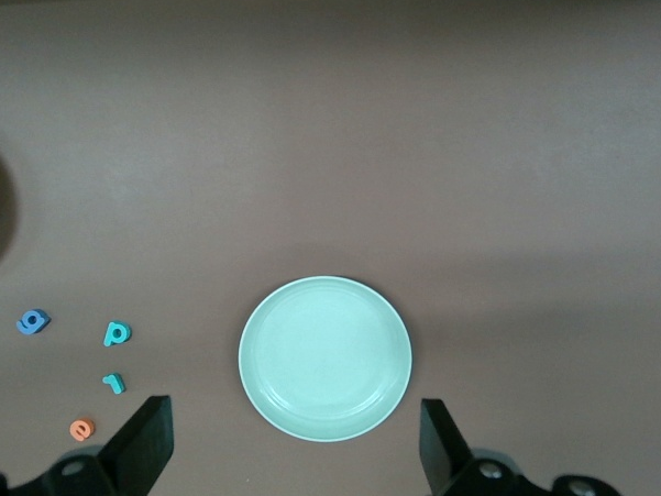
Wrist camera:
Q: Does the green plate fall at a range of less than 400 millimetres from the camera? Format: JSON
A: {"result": false}
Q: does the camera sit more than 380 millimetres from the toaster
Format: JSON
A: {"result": null}
